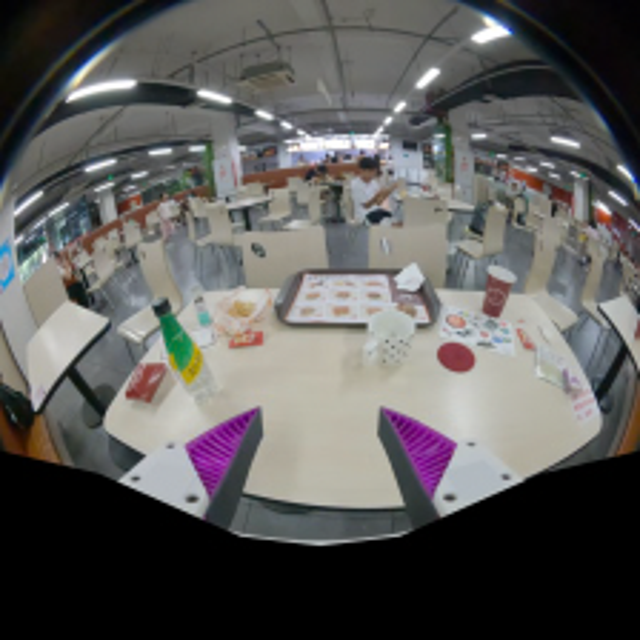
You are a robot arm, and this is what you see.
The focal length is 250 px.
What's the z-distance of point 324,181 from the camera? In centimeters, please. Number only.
382.7
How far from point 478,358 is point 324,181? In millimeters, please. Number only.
4169
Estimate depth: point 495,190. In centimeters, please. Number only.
469.9
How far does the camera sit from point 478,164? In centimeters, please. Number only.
497.4
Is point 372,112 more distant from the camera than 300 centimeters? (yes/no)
yes
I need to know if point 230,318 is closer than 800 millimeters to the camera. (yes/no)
yes
